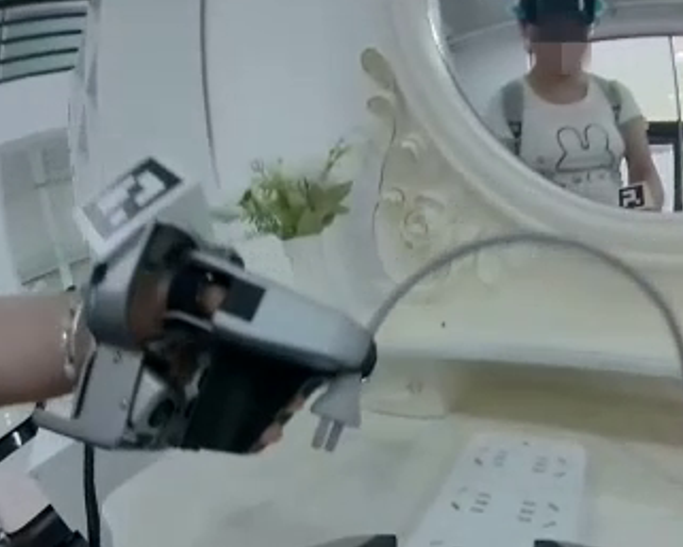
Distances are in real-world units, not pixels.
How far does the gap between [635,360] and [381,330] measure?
0.823 feet

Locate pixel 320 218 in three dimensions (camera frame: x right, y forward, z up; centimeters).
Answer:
(-3.0, 47.5, 7.5)

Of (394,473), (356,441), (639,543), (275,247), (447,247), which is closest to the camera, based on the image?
(639,543)

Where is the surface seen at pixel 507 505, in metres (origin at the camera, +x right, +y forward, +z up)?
(0.087, 0.132, -0.130)

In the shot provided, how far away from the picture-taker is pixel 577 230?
0.817 feet

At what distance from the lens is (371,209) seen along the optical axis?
45.2 centimetres

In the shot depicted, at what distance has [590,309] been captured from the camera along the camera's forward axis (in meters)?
0.249

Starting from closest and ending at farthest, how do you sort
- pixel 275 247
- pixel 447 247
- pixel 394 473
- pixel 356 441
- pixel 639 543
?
pixel 639 543 → pixel 394 473 → pixel 356 441 → pixel 447 247 → pixel 275 247

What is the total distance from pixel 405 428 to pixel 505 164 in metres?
0.283

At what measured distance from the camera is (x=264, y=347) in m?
0.156

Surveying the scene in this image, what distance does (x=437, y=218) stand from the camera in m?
0.366

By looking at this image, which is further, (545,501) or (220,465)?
(220,465)

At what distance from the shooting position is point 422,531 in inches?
5.43

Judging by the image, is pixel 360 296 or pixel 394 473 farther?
pixel 360 296

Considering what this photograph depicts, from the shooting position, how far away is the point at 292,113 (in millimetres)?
571

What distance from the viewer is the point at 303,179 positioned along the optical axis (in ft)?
1.537

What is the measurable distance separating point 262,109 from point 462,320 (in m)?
0.558

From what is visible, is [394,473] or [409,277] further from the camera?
[409,277]

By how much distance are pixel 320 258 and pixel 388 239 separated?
10.9cm

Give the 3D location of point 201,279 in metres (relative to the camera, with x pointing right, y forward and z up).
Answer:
(-0.070, 0.171, -0.001)

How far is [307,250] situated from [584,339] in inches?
14.56

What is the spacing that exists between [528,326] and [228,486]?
1.084 feet

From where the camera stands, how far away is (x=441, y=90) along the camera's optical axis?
34.1 cm
